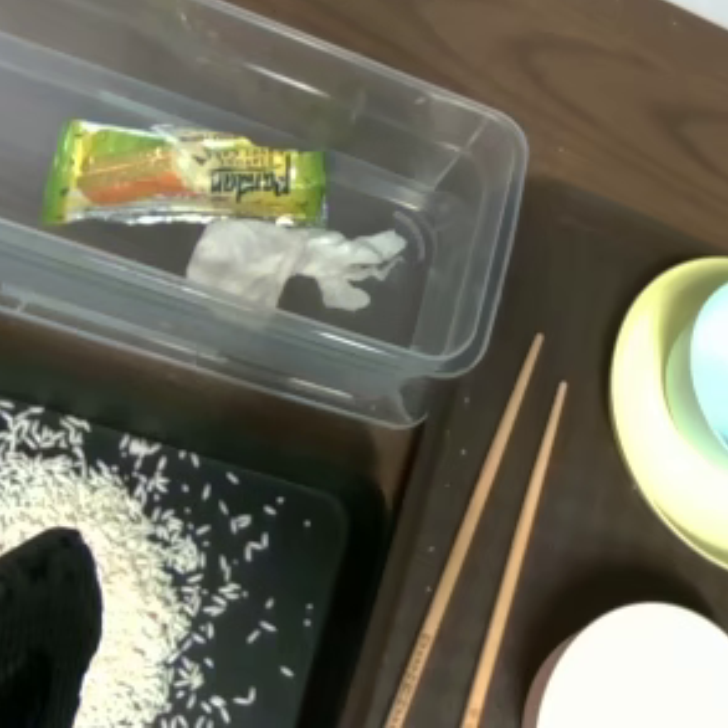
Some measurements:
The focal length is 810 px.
How far is the yellow-green snack wrapper from where the picture was taken? A rough figure will do.

41 centimetres from the camera.

how long the yellow-green snack wrapper is? A rough figure will do.

Somewhere around 13 centimetres.

